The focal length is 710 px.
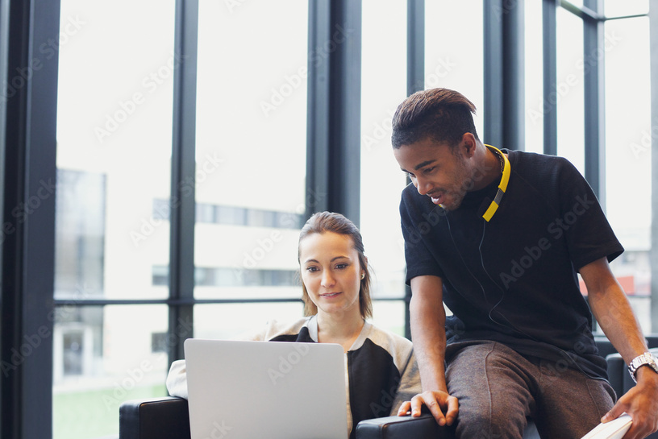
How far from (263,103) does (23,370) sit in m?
2.14

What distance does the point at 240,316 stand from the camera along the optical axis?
4316mm

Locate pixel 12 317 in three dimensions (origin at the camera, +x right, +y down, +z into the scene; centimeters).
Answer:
(-144, 45, 327)

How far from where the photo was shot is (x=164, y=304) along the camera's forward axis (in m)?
3.93

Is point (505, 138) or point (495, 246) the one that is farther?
point (505, 138)

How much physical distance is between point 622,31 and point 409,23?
3.10 m

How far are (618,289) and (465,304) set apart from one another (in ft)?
1.23

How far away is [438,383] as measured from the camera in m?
1.60

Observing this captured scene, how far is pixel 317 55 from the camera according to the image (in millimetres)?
4763

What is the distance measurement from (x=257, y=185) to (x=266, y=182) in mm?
73

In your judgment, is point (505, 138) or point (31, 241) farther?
point (505, 138)

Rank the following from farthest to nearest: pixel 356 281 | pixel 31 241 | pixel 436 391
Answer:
pixel 31 241
pixel 356 281
pixel 436 391

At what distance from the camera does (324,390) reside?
4.91 ft

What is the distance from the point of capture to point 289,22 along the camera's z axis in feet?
15.5

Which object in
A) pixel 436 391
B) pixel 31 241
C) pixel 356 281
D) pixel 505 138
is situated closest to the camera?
pixel 436 391

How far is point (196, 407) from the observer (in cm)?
163

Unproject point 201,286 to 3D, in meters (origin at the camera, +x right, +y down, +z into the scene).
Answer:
(-0.74, 0.39, 4.13)

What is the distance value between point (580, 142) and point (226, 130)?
179 inches

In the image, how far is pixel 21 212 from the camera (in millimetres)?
3295

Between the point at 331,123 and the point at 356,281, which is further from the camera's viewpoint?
the point at 331,123

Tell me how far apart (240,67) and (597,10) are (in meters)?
4.76

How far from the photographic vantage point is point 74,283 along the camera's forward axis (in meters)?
3.64

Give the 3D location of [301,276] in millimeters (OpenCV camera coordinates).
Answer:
(-75, 160, 1987)
